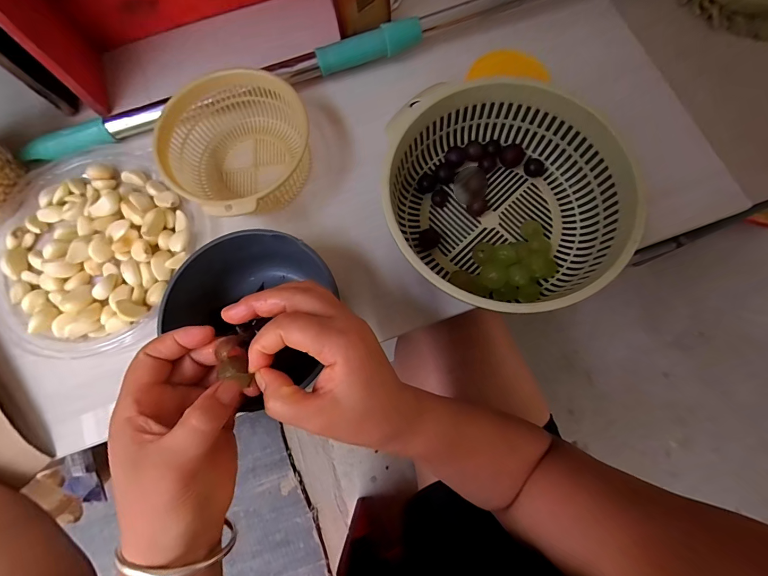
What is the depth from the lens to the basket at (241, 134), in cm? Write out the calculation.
Opposite edges: (153, 142), (308, 142)
Real size across the line of sight ≈ 16.4 cm
Apparent size = 308 - 153 = 155 px
Focal length ≈ 350 px
Distance = focal length * real size / apparent size = 350 * 16.4 / 155 = 37.0 cm
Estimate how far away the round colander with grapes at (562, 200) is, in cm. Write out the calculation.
Opposite edges: (383, 197), (643, 197)
Real size across the line of sight ≈ 25.8 cm
Apparent size = 643 - 383 = 260 px
Distance = focal length * real size / apparent size = 350 * 25.8 / 260 = 34.7 cm
